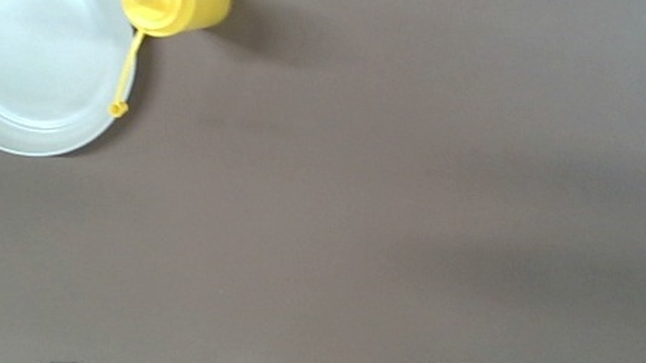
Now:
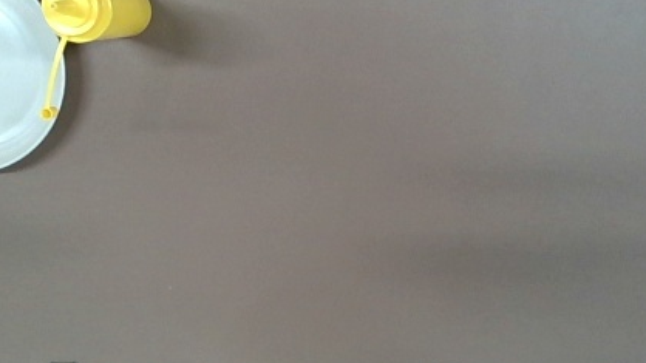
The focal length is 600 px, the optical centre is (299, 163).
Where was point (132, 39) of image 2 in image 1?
[208, 30]
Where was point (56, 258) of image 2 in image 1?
[108, 249]
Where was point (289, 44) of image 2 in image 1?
[374, 49]
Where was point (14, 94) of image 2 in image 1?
[81, 78]
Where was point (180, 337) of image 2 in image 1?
[226, 343]
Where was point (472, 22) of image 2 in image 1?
[578, 42]
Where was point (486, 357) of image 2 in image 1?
out of view
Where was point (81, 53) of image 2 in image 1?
[154, 42]
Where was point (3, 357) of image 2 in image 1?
[47, 342]
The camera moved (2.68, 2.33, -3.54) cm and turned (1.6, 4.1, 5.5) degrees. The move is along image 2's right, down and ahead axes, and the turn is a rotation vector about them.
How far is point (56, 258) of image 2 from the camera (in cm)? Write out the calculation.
In image 1: (108, 249)
Lens distortion: small
With the camera's turn undone = (108, 249) rotated by (-1.6, -4.1, -5.5) degrees = (69, 289)
Disparity in y = 289 - 258 = 31 px
Pixels from centre = 289 - 163 = 126 px
Depth = (focal length * move down - pixels from centre * move ahead) / disparity = (600 * 2.33 - 126 * (-3.54)) / 31 = (1398 - (-446.04)) / 31 = 1844.04 / 31 = 59.5 cm
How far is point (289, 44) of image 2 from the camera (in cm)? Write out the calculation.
In image 1: (374, 49)
Lens distortion: small
With the camera's turn undone = (374, 49) rotated by (-1.6, -4.1, -5.5) degrees = (320, 62)
Disparity in x = 320 - 289 = 31 px
Pixels from centre = 320 - 299 = 21 px
Depth = (focal length * move right - pixels from centre * move ahead) / disparity = (600 * 2.68 - 21 * (-3.54)) / 31 = (1608 - (-74.34)) / 31 = 1682.34 / 31 = 54.3 cm
